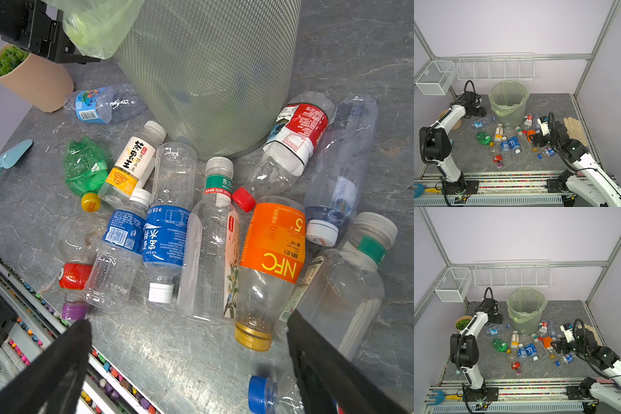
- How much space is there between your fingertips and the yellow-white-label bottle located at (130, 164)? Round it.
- 0.31 metres
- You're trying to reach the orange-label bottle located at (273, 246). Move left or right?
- right
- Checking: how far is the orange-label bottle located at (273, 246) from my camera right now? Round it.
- 0.26 metres
